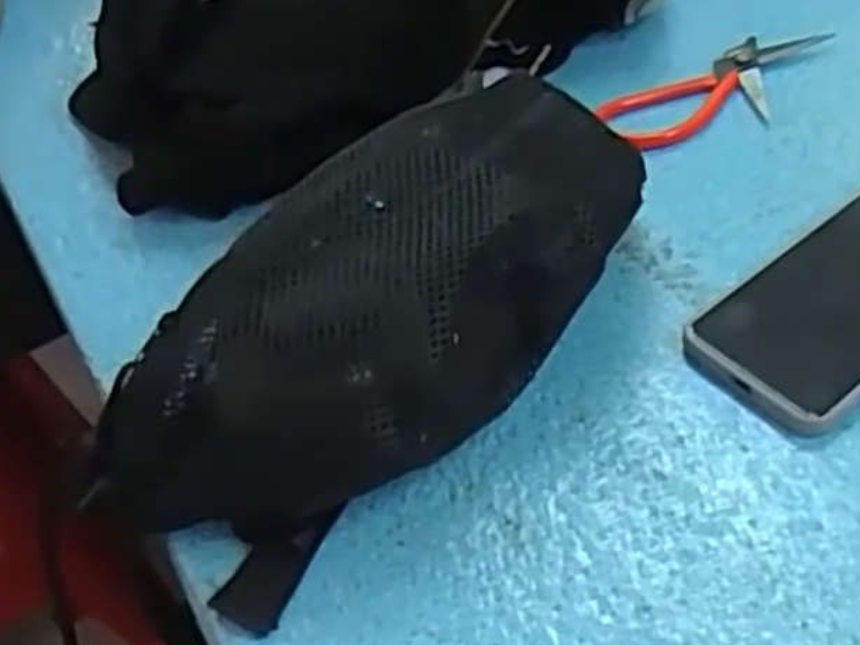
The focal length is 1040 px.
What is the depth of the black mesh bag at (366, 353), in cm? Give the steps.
Endpoints: (562, 90), (139, 531)
Actual size ≈ 25.3 cm
Size in pixels = √((562 - 139)² + (531 - 90)²) = 611 px
Depth = focal length · actual size / size in pixels = 1040 · 25.3 / 611 = 43.1 cm
